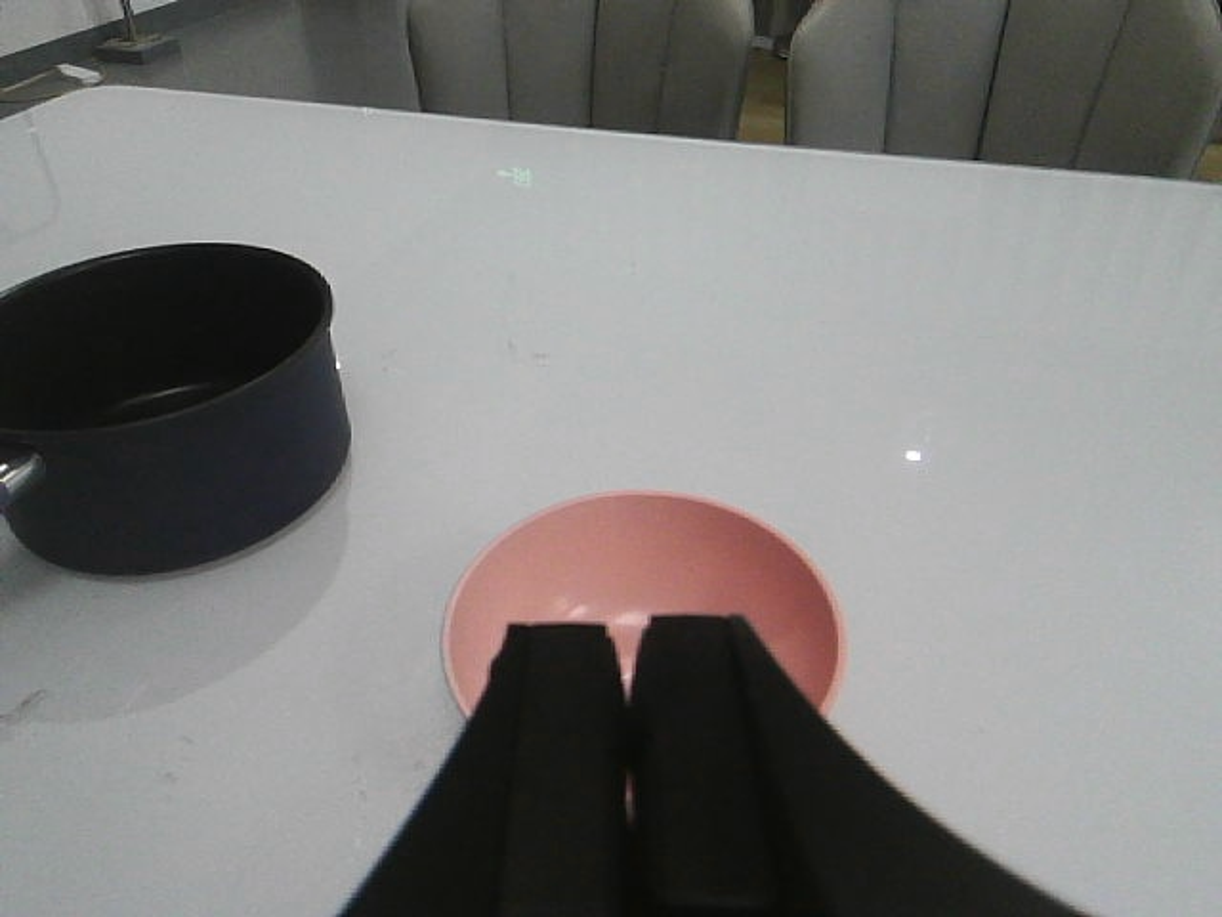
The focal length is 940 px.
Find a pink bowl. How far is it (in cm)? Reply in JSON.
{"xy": [613, 558], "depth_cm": 37.3}
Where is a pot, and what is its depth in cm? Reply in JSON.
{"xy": [176, 419], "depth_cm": 36.6}
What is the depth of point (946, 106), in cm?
116.7
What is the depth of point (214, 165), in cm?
82.7
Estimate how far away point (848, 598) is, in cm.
39.9
